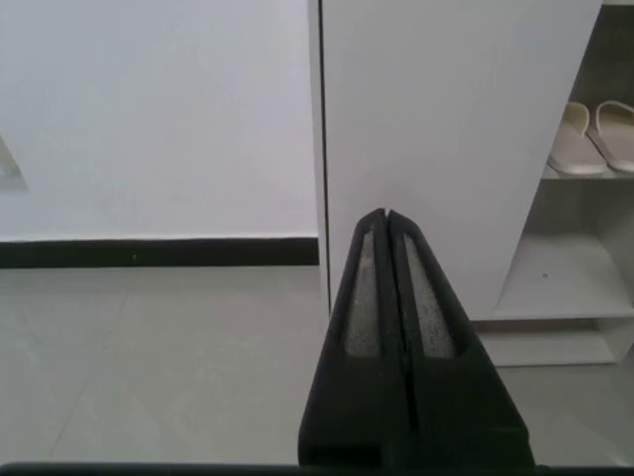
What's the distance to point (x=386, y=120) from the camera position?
In this image, the depth of point (x=386, y=120) is roughly 38.6 centimeters.
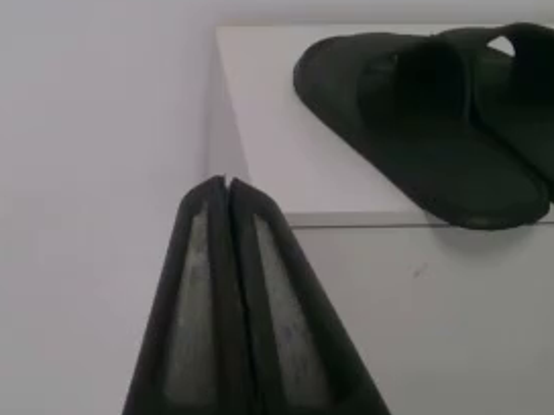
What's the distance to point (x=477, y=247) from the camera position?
In this image, the depth of point (x=477, y=247) is roughly 35.2 centimeters.
